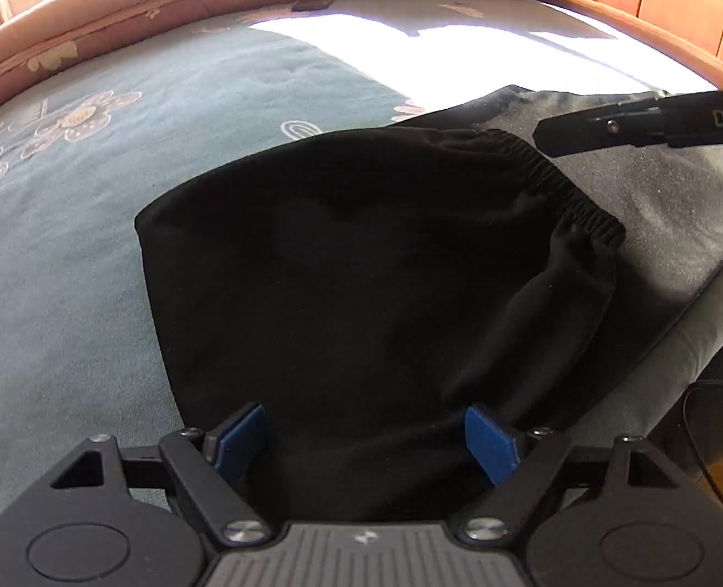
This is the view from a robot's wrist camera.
(1) Is the spot at pixel [57, 149] more remote from the camera than the spot at pixel [398, 195]? (Y/N)
Solution: Y
(2) Please report the distance between the lens and the spot at pixel [515, 456]. (Unit: inches) No need to be exact. Digits only.
Solution: 4
(3) What distance separates the spot at pixel [53, 395] from the camera (inches)? No need to be exact. Digits only.
Solution: 6
(4) Is the spot at pixel [227, 31] further back in the scene than the spot at pixel [126, 311]? (Y/N)
Solution: Y
